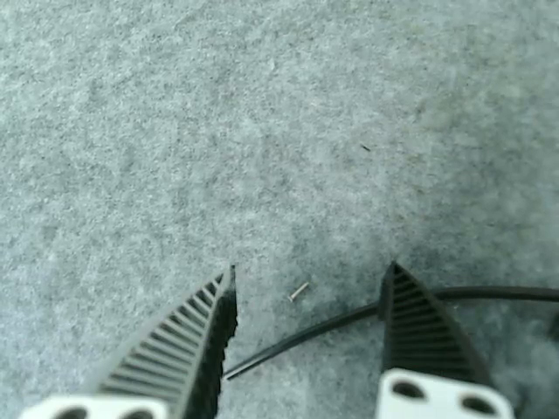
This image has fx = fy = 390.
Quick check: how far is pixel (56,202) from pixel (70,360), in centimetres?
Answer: Around 7.3 cm.
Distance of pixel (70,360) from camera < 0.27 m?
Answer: Yes.
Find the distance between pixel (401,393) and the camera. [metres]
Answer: Around 0.075 m.
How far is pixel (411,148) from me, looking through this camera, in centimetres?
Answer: Around 15.4 cm.
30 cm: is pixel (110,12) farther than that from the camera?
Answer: No.
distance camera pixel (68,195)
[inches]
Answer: Around 7.4 in.
